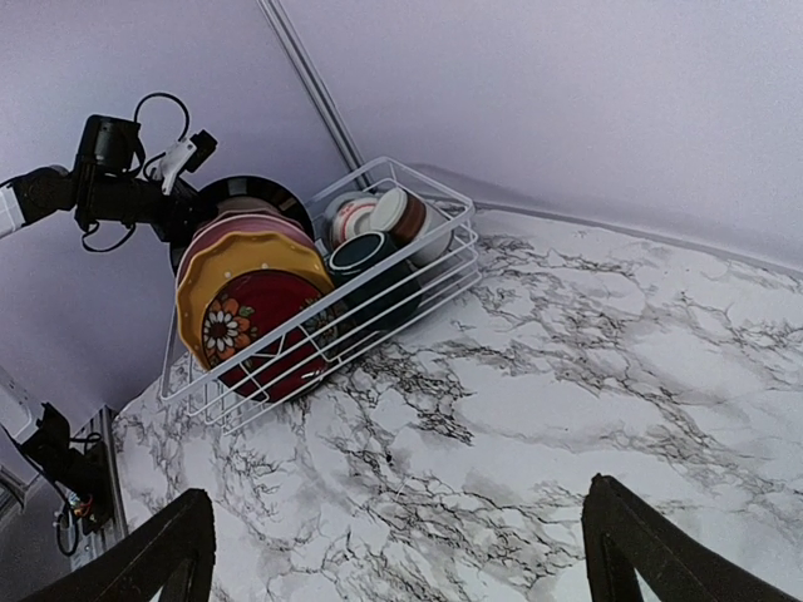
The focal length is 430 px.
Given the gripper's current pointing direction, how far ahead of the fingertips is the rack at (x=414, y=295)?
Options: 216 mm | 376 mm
376 mm
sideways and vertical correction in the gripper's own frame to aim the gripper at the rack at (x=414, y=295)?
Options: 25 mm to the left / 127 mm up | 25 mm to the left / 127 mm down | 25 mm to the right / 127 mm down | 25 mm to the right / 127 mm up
25 mm to the right / 127 mm down
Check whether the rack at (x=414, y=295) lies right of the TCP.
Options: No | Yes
Yes
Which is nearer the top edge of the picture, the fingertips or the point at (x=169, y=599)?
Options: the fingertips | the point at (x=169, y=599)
the fingertips
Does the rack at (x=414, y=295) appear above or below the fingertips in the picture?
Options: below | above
above
